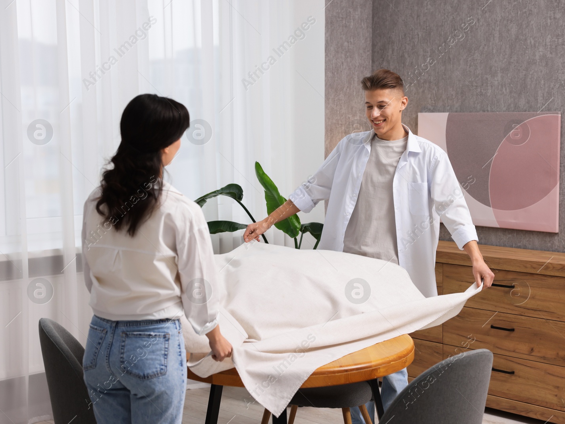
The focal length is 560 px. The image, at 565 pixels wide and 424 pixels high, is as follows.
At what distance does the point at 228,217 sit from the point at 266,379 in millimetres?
1934

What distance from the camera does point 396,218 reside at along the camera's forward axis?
2222 mm

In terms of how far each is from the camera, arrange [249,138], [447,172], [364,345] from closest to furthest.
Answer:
[364,345] → [447,172] → [249,138]

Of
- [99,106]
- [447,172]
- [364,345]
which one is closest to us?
[364,345]

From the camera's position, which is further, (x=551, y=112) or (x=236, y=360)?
(x=551, y=112)

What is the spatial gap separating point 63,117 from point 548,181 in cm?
244

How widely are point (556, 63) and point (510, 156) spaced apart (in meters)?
0.52

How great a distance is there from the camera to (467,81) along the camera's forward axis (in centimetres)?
323

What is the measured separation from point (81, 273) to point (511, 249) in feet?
7.35

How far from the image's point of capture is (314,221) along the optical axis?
354 cm

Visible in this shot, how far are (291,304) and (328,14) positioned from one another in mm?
2456

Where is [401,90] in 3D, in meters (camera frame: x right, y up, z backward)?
(0.49, 0.50, -2.28)

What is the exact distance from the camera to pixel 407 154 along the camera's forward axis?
7.40 feet

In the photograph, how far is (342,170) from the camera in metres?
2.40

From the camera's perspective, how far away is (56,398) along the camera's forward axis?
1501 millimetres

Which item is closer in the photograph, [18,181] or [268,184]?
[18,181]

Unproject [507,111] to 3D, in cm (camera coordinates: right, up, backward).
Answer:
(124, 55, -307)

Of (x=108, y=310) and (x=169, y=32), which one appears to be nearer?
(x=108, y=310)

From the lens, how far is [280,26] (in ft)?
10.9

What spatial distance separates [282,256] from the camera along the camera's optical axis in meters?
1.72

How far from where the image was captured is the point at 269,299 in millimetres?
1518

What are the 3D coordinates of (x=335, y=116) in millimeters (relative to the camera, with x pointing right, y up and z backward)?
(334, 606, -3520)

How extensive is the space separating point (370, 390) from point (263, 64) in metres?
2.13
